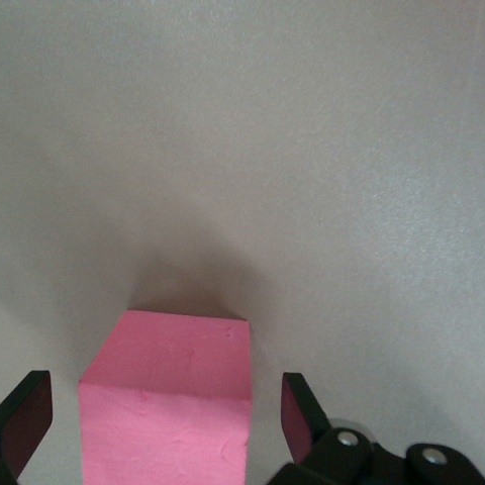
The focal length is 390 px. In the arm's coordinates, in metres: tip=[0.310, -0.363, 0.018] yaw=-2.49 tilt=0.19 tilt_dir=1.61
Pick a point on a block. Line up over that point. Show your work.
Block: pixel (168, 404)
Going straight down, the gripper lands at: (166, 394)
Gap right in the picture ≈ 0.006 m
Gap up in the picture ≈ 0.017 m, after correcting for the viewing angle (in raw pixels, the point is below the landing spot)
Picture right, in the arm's axes = (cos(yaw), sin(yaw)) = (cos(-2.49), sin(-2.49)) = (-0.795, -0.606)
Picture up, in the arm's axes = (-sin(yaw), cos(yaw)) = (0.606, -0.795)
Move = gap right * picture right + gap up * picture up = 0.006 * (-0.795, -0.606) + 0.017 * (0.606, -0.795) = (0.006, -0.017) m
Target = tip + move = (0.310, -0.363) + (0.006, -0.017) = (0.316, -0.380) m
Length of the move = sqrt(0.006^2 + (-0.017)^2) = 0.018 m
Lined up already (within 0.02 m)? 0.018 < 0.02, so yes
